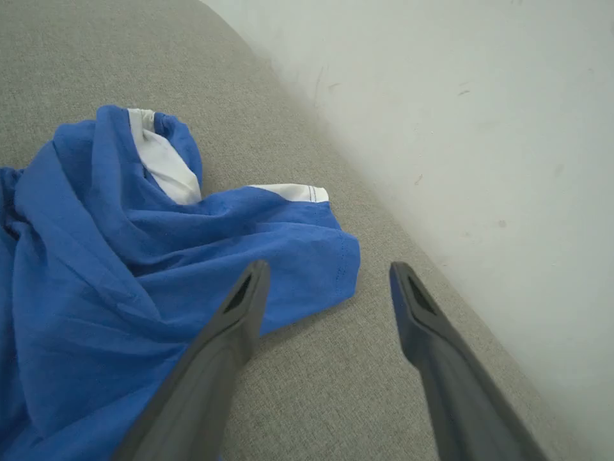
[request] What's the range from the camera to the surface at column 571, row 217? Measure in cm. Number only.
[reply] 32.2
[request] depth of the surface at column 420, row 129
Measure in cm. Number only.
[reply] 42.8
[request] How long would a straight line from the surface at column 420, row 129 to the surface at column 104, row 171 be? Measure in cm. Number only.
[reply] 37.6
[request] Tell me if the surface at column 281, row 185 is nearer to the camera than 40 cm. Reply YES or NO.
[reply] YES
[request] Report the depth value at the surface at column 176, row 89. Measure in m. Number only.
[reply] 0.350
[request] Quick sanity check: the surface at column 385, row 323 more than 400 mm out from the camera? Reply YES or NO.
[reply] NO
